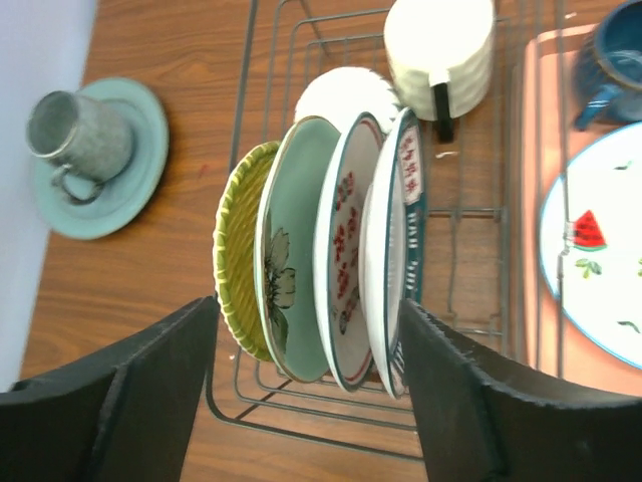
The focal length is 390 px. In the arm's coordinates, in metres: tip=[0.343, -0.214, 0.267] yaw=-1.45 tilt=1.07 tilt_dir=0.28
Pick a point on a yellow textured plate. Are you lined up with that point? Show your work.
Yellow textured plate: pixel (233, 253)
Where the gripper would land if lowered straight down: (389, 318)
Error right in the image: about -0.082 m
Error up in the image: about 0.041 m
Image right, in the arm's axes = (cos(yaw), sin(yaw)) = (cos(-1.45), sin(-1.45)) = (0.121, -0.993)
Image up, in the arm's axes = (-sin(yaw), cos(yaw)) = (0.993, 0.121)
Move = error right * image right + error up * image up = -0.082 * (0.121, -0.993) + 0.041 * (0.993, 0.121) = (0.031, 0.086) m
New position = tip + move = (0.343, -0.214) + (0.031, 0.086) = (0.374, -0.128) m
Length of the move = sqrt(0.031^2 + 0.086^2) = 0.091 m
Lined up (within 0.02 m)? 0.091 >= 0.02, so no
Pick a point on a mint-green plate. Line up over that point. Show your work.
Mint-green plate: pixel (125, 195)
Where the gripper would land if lowered straight down: (389, 318)
Error right in the image: about -0.322 m
Error up in the image: about 0.154 m
Image right, in the arm's axes = (cos(yaw), sin(yaw)) = (cos(-1.45), sin(-1.45)) = (0.121, -0.993)
Image up, in the arm's axes = (-sin(yaw), cos(yaw)) = (0.993, 0.121)
Move = error right * image right + error up * image up = -0.322 * (0.121, -0.993) + 0.154 * (0.993, 0.121) = (0.114, 0.338) m
New position = tip + move = (0.343, -0.214) + (0.114, 0.338) = (0.457, 0.124) m
Length of the move = sqrt(0.114^2 + 0.338^2) = 0.357 m
Lined up before the move (within 0.02 m)? 0.357 >= 0.02, so no
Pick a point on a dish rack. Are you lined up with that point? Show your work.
Dish rack: pixel (311, 39)
Where the gripper would land if lowered straight down: (389, 318)
Error right in the image: about -0.079 m
Error up in the image: about 0.326 m
Image right, in the arm's axes = (cos(yaw), sin(yaw)) = (cos(-1.45), sin(-1.45)) = (0.121, -0.993)
Image up, in the arm's axes = (-sin(yaw), cos(yaw)) = (0.993, 0.121)
Move = error right * image right + error up * image up = -0.079 * (0.121, -0.993) + 0.326 * (0.993, 0.121) = (0.314, 0.118) m
New position = tip + move = (0.343, -0.214) + (0.314, 0.118) = (0.657, -0.096) m
Length of the move = sqrt(0.314^2 + 0.118^2) = 0.335 m
Lined up (within 0.02 m)? 0.335 >= 0.02, so no
